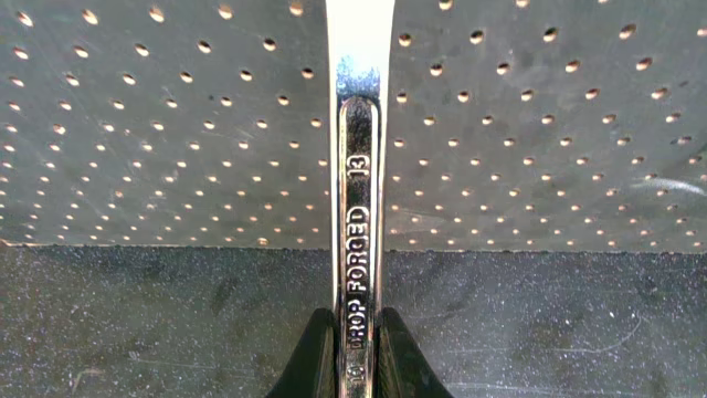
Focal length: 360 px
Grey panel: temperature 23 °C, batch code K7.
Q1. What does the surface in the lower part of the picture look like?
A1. It is a dark, scuffed surface with pale specks and scratches.

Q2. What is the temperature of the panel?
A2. 23 °C

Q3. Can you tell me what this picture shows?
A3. A shiny metal wrench handle with raised lettering is at a dark gripper's fingertips, with a grey perforated panel behind it.

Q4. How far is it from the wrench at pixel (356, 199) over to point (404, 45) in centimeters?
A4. 8.5 cm.

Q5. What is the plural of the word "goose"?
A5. Geese

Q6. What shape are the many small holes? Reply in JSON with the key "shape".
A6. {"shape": "round"}

